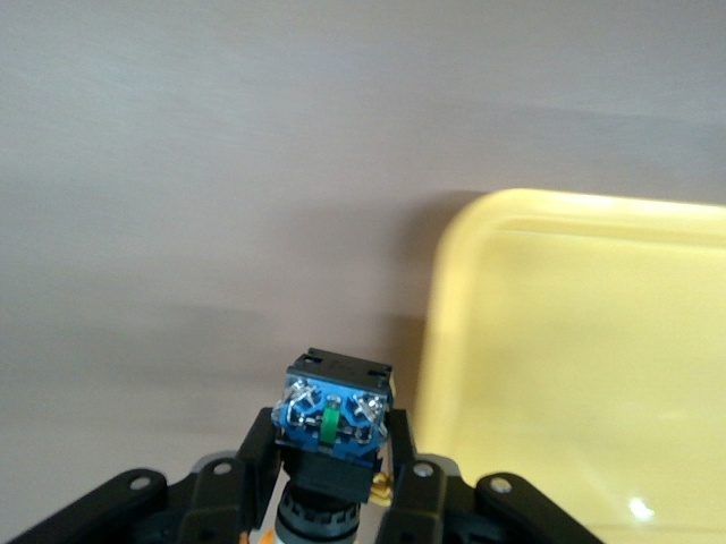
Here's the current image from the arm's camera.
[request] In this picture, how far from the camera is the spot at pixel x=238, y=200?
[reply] 9.1 in.
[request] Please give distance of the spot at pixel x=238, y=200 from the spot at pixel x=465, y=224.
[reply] 4.6 in.
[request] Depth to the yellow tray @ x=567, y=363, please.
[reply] 10.4 in.
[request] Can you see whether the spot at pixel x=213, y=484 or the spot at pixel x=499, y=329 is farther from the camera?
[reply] The spot at pixel x=499, y=329.
